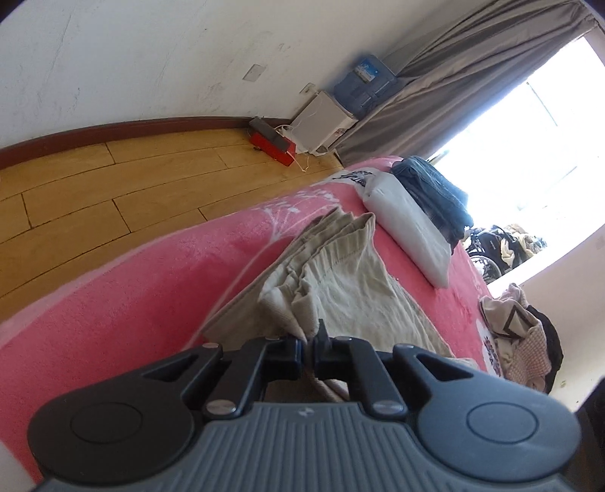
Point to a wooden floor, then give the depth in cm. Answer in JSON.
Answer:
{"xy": [94, 196], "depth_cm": 62.0}

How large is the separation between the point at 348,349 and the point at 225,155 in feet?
3.833

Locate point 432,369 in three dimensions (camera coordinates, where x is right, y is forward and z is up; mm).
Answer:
(41, 79, -35)

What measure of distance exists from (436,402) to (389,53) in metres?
2.052

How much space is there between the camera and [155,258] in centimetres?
18.5

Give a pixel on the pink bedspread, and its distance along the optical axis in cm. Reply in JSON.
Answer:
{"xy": [150, 295], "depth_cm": 16.3}

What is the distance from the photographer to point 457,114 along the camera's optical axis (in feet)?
4.778

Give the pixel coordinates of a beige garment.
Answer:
(340, 287)

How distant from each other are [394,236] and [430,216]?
0.229m

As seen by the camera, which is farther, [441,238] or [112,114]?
[112,114]

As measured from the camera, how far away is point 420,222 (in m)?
0.499

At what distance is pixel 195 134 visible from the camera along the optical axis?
3.437 ft

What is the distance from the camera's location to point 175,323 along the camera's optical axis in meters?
0.164

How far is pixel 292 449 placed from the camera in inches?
1.95

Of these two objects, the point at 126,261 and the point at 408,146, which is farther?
the point at 408,146

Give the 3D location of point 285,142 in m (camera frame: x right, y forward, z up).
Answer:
(-0.096, 1.356, 0.599)

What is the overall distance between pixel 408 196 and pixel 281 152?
37.33 inches

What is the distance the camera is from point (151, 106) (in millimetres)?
773

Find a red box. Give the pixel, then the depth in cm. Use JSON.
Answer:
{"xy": [269, 148], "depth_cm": 131.0}

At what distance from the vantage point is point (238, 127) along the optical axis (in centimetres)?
128.2

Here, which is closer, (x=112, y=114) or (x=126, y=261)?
(x=126, y=261)

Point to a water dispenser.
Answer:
(329,124)
